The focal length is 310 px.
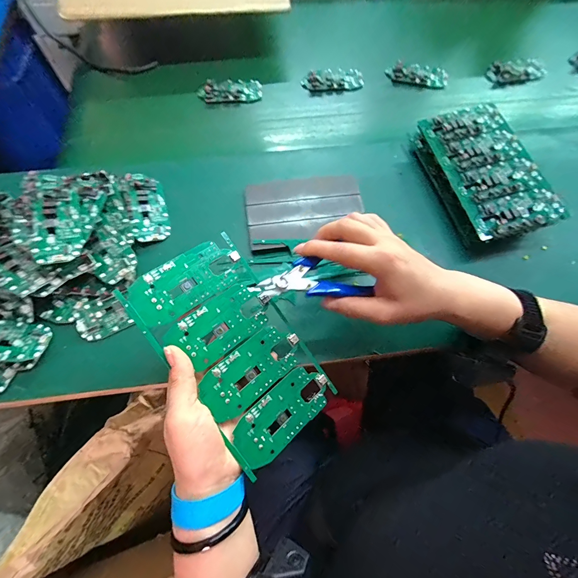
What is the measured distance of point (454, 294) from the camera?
26.9 cm

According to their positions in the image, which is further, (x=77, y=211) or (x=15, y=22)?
(x=15, y=22)

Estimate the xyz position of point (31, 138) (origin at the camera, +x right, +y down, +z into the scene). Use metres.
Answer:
(-0.508, -0.296, 0.609)

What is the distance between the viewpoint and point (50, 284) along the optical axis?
12.76 inches

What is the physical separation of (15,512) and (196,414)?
606mm

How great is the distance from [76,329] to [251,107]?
0.404 m

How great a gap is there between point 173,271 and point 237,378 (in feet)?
0.356

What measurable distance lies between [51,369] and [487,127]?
23.52 inches

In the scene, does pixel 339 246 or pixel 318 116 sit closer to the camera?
pixel 339 246

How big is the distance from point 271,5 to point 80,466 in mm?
712

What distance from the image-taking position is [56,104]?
0.675 meters

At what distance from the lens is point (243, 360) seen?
0.897 feet

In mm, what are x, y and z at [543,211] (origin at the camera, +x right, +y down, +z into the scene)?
(297, -90, 359)

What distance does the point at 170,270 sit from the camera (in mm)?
266

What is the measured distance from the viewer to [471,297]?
0.275m

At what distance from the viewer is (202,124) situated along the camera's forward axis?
1.673 ft

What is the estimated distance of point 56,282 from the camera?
32.7 centimetres

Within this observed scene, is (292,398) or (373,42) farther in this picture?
(373,42)

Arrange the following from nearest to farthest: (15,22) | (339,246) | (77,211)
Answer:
(339,246), (77,211), (15,22)

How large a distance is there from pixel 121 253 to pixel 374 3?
0.671m

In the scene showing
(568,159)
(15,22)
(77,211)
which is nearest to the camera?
(77,211)

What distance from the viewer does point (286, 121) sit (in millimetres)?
481

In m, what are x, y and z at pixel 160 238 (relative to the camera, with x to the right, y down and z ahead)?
(-0.159, -0.062, 0.380)
